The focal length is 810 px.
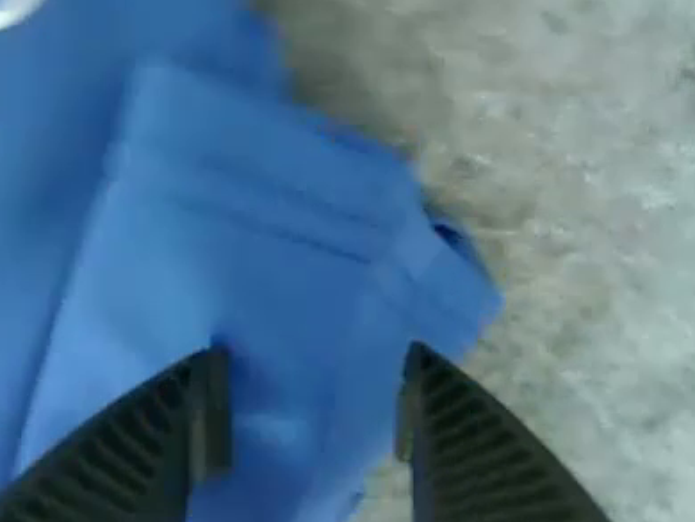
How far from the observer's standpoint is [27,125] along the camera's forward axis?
0.143 m

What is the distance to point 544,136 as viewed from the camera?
15.8 cm

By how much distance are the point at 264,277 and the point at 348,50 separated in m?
0.044

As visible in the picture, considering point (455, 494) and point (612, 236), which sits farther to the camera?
point (612, 236)

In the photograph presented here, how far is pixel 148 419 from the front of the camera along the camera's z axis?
0.113m

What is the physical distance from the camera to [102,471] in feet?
0.326

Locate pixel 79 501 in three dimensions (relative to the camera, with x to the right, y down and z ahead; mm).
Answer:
(-31, 28, 94)

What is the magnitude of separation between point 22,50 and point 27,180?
0.077 feet

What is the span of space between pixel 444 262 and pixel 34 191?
0.075 metres

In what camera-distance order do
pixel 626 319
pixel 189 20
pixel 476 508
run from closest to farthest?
pixel 476 508 < pixel 189 20 < pixel 626 319

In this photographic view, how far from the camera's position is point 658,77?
0.154 m

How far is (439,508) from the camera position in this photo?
9.5cm

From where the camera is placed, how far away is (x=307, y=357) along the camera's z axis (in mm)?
138

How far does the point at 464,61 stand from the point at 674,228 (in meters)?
0.059

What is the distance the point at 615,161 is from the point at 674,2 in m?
0.031

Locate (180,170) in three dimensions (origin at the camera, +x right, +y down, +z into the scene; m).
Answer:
(-0.028, -0.015, 0.135)

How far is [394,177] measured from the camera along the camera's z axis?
0.138 metres

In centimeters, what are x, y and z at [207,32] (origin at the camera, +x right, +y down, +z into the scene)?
(-2.4, -3.9, 13.5)

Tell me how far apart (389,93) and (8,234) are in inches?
2.94

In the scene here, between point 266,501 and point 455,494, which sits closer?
point 455,494

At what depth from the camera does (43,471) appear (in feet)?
0.316

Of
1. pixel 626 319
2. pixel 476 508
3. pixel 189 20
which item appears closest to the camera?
pixel 476 508
